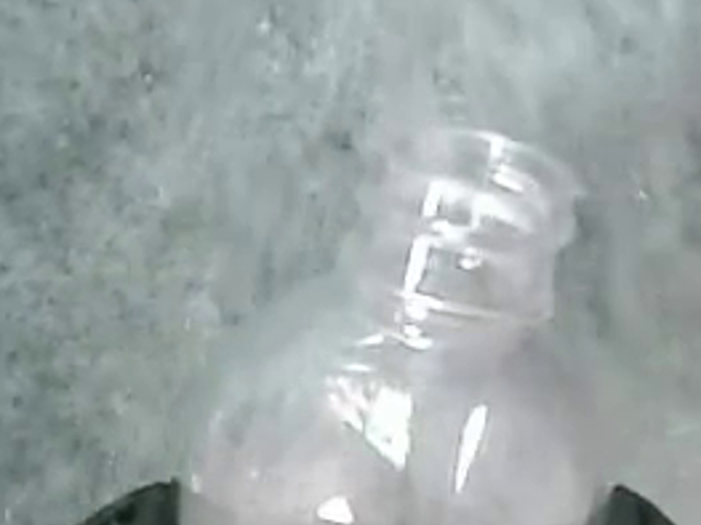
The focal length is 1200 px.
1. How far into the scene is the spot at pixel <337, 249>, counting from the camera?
about 7.5 in
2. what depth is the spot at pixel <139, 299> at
about 7.6 in
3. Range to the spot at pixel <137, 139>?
about 7.3 in
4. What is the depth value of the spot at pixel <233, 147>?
about 7.3 in
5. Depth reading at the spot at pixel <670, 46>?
about 7.0 in
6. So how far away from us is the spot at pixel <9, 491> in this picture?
about 8.1 in
